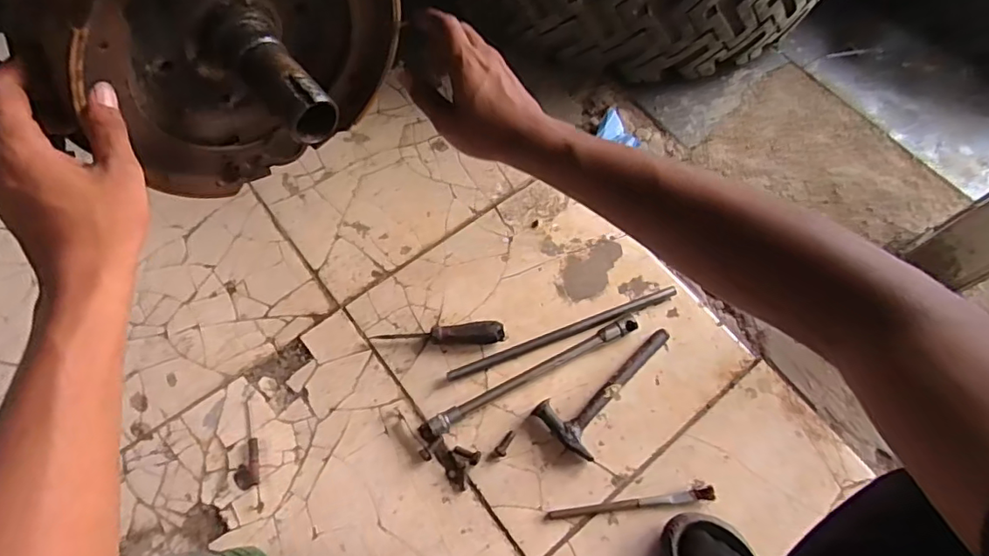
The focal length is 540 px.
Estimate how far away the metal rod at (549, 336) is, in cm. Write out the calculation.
Opposite edges: (445, 378), (676, 290)
Real size parallel to the image plane ≈ 33.7 cm
Size in the image = sqrt((676 - 445)^2 + (378 - 290)^2) = 247 px
Depth = focal length * real size / size in the image = 540 * 33.7 / 247 = 73.7 cm
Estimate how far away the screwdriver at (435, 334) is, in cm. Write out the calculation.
Opposite edges: (371, 338), (503, 324)
Real size parallel to the image plane ≈ 17.5 cm
Size in the image = sqrt((503 - 371)^2 + (338 - 324)^2) = 133 px
Depth = focal length * real size / size in the image = 540 * 17.5 / 133 = 71.1 cm
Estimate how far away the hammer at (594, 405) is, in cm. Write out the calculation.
Opposite edges: (662, 328), (583, 458)
Real size parallel to the image plane ≈ 19.7 cm
Size in the image = sqrt((662 - 583)^2 + (458 - 328)^2) = 152 px
Depth = focal length * real size / size in the image = 540 * 19.7 / 152 = 70.0 cm
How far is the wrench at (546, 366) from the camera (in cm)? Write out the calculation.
Opposite edges: (420, 437), (632, 319)
Real size parallel to the image plane ≈ 31.3 cm
Size in the image = sqrt((632 - 420)^2 + (437 - 319)^2) = 243 px
Depth = focal length * real size / size in the image = 540 * 31.3 / 243 = 69.6 cm
